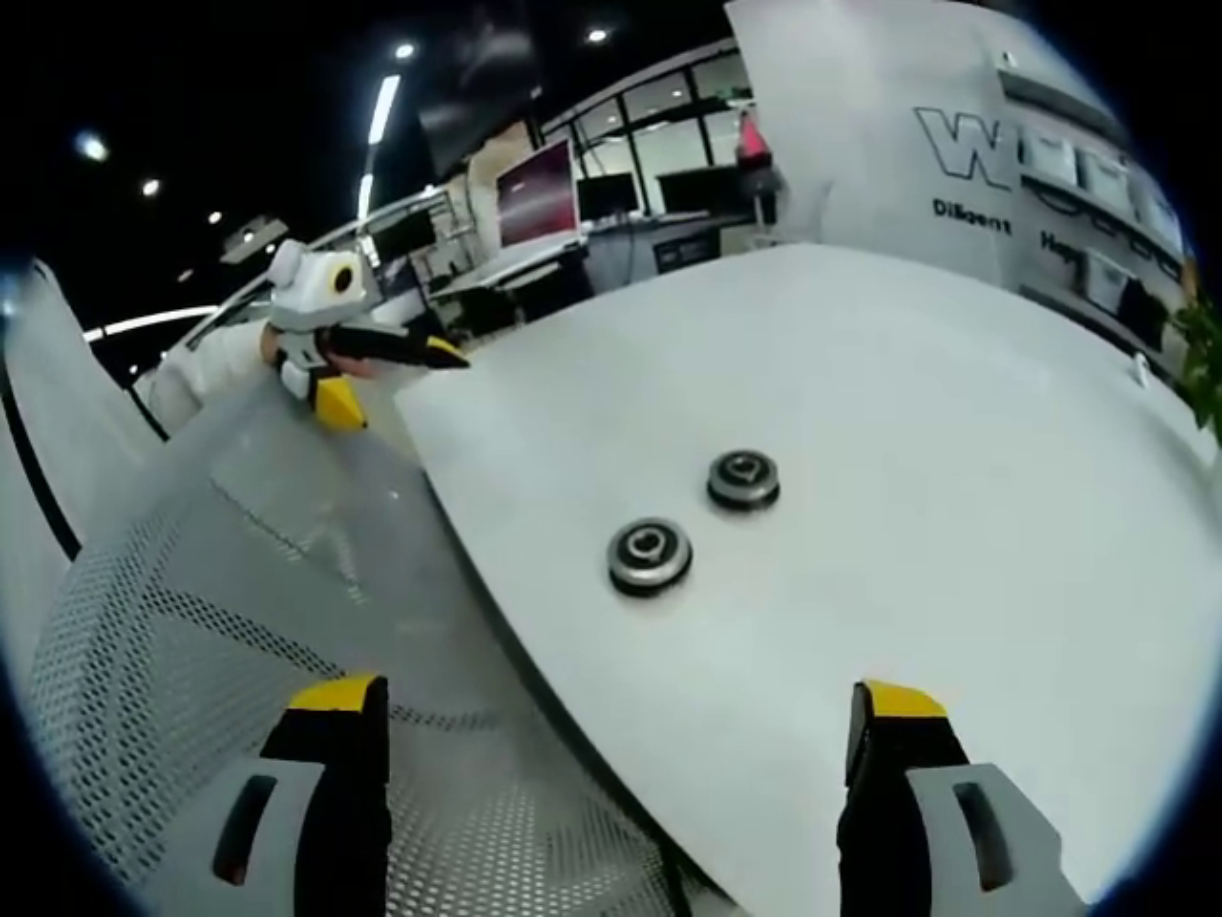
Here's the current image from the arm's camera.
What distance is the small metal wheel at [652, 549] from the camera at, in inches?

approx. 7.8in

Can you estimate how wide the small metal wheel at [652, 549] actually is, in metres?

approx. 0.043m

